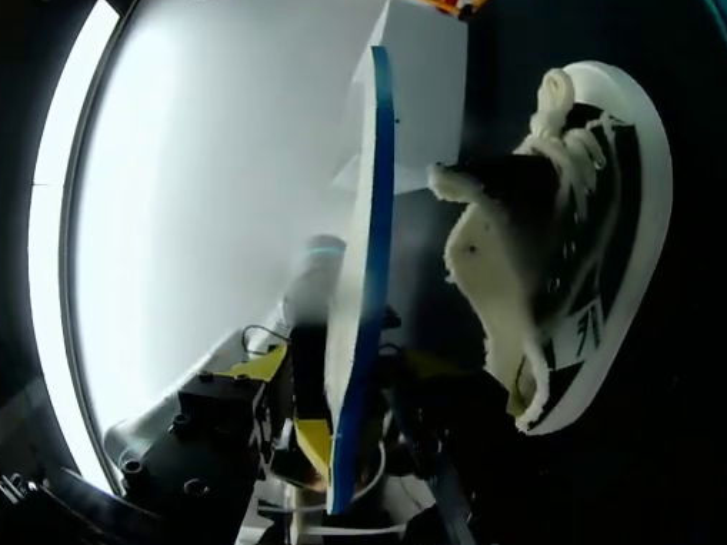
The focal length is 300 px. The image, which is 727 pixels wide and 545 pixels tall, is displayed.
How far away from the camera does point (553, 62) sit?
19.5 cm

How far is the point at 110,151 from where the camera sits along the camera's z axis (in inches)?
49.64

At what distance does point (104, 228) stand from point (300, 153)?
4.380 feet

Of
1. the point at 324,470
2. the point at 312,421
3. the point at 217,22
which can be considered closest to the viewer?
the point at 324,470

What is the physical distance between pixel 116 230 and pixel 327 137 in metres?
1.409

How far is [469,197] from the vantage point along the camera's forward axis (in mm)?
116

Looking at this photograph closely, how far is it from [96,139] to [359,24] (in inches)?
73.18

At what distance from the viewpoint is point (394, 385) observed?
9.3 centimetres

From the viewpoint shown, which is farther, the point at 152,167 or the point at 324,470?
the point at 152,167

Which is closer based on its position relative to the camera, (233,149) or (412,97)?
(412,97)

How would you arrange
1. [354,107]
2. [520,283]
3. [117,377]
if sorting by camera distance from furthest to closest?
[117,377] > [354,107] > [520,283]

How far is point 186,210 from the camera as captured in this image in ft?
4.730

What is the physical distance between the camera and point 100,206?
51.77 inches

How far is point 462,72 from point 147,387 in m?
2.201

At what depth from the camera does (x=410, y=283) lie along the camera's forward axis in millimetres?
500

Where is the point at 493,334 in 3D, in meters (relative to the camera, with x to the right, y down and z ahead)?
(0.089, 0.044, 0.191)

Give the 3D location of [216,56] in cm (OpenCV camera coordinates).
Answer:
(-85.7, -125.6, 127.7)

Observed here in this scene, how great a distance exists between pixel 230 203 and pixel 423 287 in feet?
4.500

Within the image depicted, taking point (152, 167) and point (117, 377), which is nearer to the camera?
point (152, 167)

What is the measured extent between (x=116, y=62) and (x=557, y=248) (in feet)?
7.944

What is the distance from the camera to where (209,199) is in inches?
57.36

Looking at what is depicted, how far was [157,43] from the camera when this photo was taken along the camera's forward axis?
116.1 centimetres

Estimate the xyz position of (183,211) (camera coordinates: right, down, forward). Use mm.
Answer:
(-999, -320, 1439)
